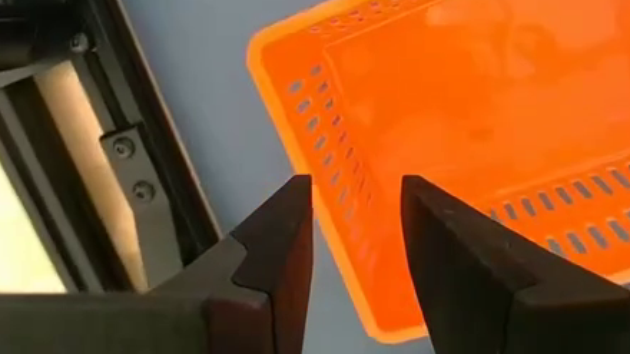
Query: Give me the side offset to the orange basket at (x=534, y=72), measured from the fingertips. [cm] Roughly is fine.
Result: Around 8 centimetres right.
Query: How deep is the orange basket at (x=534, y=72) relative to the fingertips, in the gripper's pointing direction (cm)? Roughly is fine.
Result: Roughly 8 centimetres.
